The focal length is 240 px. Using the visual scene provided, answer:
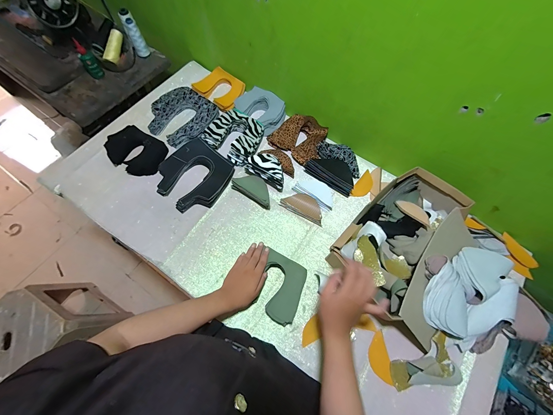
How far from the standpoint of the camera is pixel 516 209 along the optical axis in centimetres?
56.9

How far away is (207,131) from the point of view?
70.0 cm

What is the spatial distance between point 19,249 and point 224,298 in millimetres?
1485

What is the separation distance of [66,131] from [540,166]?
2.031 metres

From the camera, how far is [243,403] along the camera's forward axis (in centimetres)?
22.1

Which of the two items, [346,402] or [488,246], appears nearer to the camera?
[346,402]

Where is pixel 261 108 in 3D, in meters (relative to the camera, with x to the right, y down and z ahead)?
(-0.050, -0.323, 0.782)

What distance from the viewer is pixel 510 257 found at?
23.88 inches

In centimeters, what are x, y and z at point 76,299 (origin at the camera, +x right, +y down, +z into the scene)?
(-98.0, 45.1, 117.7)

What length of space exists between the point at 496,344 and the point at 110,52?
52.76 inches

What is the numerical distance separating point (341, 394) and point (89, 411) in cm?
33.3

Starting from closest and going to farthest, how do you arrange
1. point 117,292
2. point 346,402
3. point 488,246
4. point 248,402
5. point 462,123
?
point 248,402
point 346,402
point 462,123
point 488,246
point 117,292

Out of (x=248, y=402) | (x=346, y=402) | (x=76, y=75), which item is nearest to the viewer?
(x=248, y=402)

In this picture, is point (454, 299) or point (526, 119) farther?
point (454, 299)

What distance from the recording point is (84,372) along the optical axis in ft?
0.644

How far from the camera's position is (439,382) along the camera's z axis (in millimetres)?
512

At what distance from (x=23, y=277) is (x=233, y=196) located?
133.8 cm

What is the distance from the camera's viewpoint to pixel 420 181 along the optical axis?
622 millimetres

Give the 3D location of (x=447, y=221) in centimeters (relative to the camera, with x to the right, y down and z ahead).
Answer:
(40.5, 3.4, 56.8)

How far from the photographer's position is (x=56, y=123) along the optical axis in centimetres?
160.5

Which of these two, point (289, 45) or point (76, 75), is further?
point (76, 75)

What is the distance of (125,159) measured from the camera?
0.693 metres

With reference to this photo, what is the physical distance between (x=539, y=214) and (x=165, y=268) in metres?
0.882
